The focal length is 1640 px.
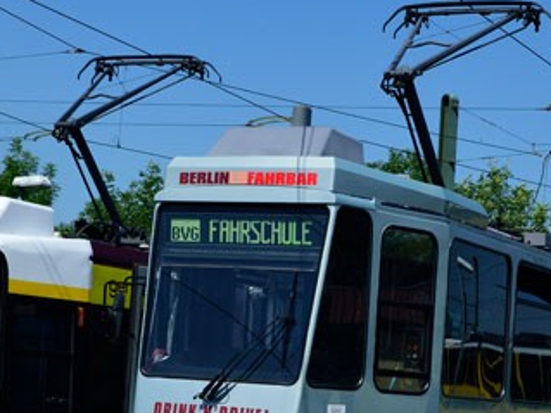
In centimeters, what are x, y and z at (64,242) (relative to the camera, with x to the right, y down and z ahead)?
(-195, 33, 1510)

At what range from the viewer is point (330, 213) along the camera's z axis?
35.8ft

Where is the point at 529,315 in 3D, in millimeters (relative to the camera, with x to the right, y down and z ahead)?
(2081, 893, 13457)

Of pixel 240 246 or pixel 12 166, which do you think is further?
pixel 12 166

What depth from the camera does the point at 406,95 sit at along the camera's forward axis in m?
16.1

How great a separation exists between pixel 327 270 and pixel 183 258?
1050 millimetres

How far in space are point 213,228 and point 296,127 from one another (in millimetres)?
1475

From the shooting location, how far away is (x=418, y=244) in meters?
11.6

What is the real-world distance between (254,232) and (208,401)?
1190mm

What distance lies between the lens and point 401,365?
37.2 ft

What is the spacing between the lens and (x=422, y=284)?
37.9ft

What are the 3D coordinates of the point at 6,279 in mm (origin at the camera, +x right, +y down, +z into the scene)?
(-2375, 639, 14399)

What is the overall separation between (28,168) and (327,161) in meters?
31.6

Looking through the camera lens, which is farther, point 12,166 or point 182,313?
point 12,166

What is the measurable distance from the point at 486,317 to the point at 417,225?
1.32 metres

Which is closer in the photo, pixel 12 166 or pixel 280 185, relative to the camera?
pixel 280 185

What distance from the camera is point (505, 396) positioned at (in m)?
12.8

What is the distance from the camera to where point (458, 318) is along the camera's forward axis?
39.2 ft

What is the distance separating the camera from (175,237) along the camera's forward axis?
37.2 feet

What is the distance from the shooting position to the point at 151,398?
11.1m

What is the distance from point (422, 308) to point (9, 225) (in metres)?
4.75
